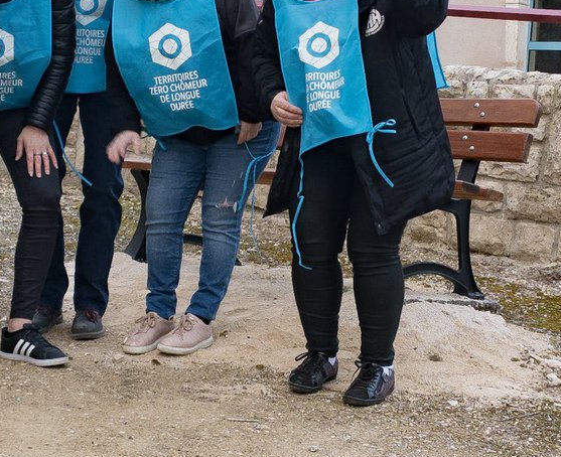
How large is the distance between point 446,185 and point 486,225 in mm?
2623

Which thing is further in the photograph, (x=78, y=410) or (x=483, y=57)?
(x=483, y=57)

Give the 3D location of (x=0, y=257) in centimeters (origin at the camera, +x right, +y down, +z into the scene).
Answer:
(-141, 15, 631)

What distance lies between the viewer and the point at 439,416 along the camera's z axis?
409 centimetres

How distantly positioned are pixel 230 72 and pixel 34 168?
761 mm

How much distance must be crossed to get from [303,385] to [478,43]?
7920mm

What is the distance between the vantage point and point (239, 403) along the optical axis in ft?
13.4

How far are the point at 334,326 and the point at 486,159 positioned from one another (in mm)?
1526

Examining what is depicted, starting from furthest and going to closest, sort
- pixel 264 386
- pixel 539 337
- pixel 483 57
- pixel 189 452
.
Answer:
pixel 483 57 > pixel 539 337 > pixel 264 386 > pixel 189 452

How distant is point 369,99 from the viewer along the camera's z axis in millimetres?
3938

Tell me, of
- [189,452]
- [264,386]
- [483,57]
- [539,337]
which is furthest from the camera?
[483,57]

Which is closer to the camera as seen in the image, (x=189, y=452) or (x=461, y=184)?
(x=189, y=452)

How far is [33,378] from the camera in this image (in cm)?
419

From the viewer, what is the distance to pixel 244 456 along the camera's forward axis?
11.8ft

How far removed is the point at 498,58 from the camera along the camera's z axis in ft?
37.8

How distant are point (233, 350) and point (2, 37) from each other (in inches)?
55.0

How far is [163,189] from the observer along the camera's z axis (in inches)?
182

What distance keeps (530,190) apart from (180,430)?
10.4 feet

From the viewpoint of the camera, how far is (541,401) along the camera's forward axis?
434cm

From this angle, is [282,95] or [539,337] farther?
[539,337]

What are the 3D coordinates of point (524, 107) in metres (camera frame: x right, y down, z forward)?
(1.07, -0.53, 5.61)

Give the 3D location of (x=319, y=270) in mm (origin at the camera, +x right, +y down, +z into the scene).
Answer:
(128, 137, 4162)

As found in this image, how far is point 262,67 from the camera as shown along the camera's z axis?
4203 millimetres
